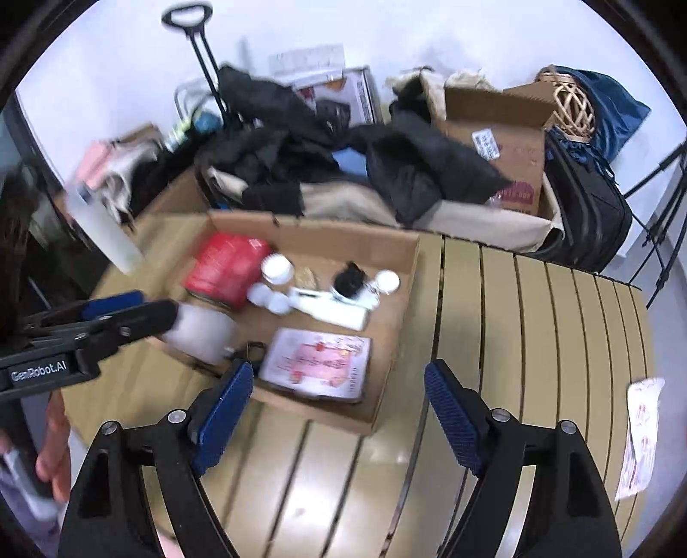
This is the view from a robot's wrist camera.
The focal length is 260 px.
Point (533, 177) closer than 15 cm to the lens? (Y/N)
N
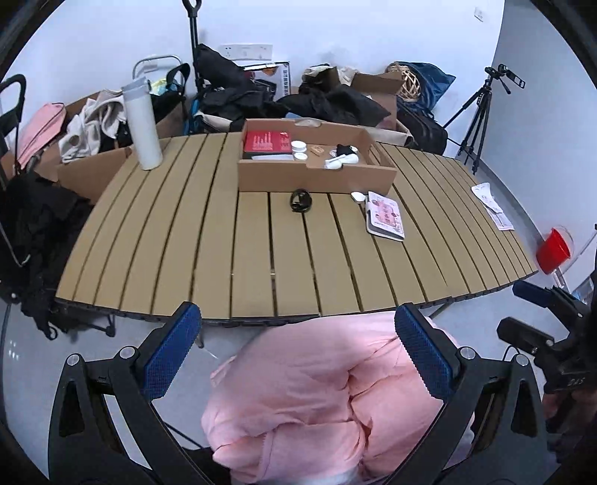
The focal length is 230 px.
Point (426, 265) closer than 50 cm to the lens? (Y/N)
Y
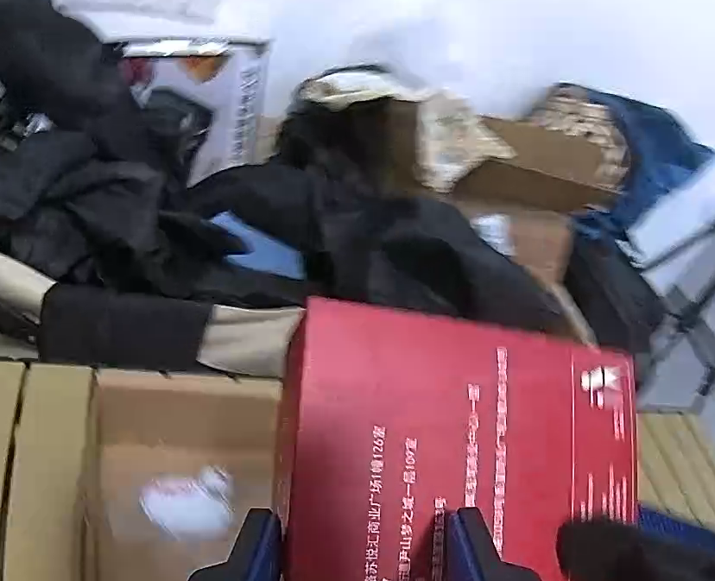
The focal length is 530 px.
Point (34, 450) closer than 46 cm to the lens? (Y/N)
Y
